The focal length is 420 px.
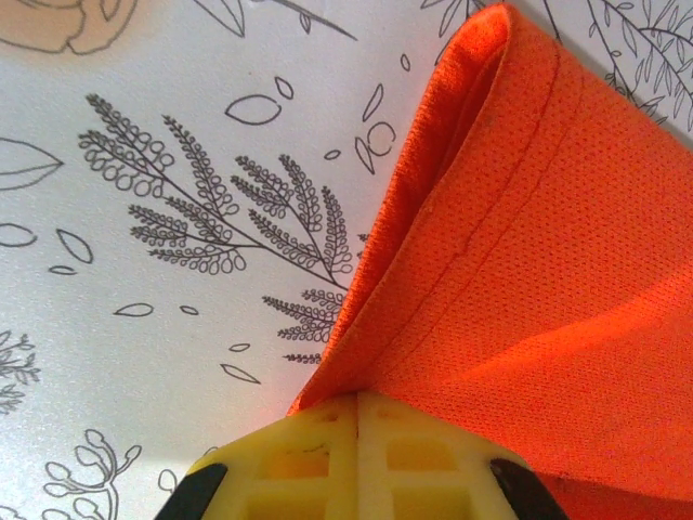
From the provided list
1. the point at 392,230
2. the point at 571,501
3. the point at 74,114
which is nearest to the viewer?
the point at 74,114

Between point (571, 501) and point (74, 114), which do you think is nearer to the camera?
point (74, 114)

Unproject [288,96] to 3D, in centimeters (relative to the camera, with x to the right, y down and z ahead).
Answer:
(-1.0, -2.8, 7.1)

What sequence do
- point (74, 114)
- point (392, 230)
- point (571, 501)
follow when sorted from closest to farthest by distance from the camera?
1. point (74, 114)
2. point (392, 230)
3. point (571, 501)

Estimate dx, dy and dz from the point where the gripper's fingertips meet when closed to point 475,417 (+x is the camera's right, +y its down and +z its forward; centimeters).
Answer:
(2.9, 0.5, 1.0)

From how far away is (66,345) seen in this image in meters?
0.072

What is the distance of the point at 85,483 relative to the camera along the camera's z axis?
0.267 ft

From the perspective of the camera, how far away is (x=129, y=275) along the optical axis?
0.235 feet

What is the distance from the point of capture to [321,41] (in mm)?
70

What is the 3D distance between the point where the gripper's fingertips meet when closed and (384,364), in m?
0.014

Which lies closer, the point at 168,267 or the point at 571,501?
the point at 168,267

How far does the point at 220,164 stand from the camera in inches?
2.79

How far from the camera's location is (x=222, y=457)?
6.6cm

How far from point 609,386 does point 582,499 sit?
0.043 meters

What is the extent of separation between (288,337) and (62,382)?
0.133ft

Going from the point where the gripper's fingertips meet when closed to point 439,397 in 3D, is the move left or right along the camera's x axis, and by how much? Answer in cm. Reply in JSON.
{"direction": "right", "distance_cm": 1.9}

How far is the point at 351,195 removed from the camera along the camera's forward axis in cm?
8.1

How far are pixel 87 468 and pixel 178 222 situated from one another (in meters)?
0.052

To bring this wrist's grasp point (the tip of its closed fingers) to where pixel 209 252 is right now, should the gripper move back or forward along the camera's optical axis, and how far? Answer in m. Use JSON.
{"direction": "back", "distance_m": 0.019}

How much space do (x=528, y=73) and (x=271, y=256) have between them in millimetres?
58

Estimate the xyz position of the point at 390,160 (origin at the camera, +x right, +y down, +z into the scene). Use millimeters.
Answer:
(8, -19, 81)

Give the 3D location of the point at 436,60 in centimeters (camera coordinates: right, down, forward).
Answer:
(1.6, -3.7, 7.8)

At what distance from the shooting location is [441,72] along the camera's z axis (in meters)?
0.077

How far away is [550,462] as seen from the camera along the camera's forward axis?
0.121 m

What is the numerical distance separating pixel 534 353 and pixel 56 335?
10.0 cm
